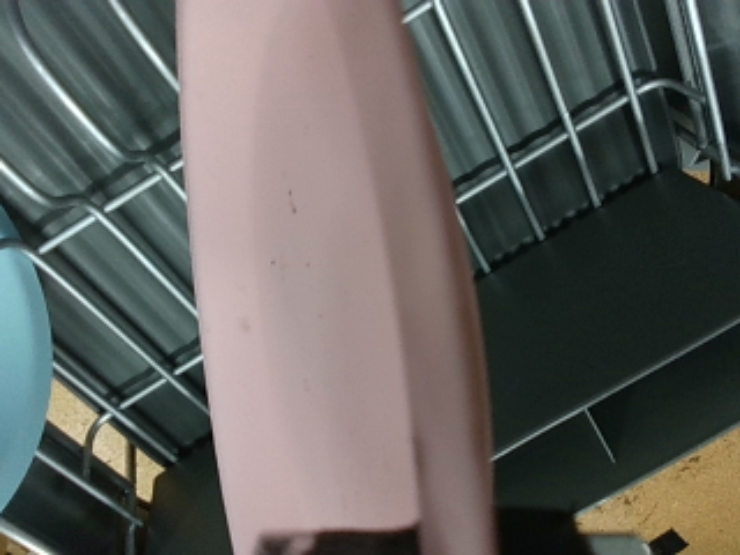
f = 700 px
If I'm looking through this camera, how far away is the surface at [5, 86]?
About 25.8 cm
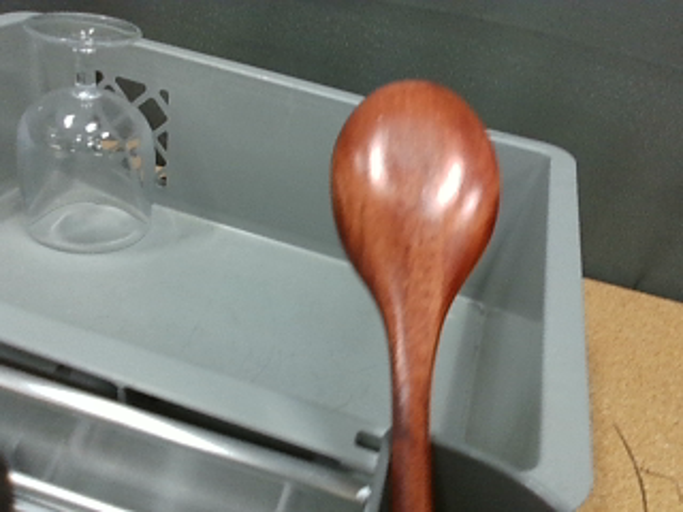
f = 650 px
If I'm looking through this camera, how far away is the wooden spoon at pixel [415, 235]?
About 15.0 cm
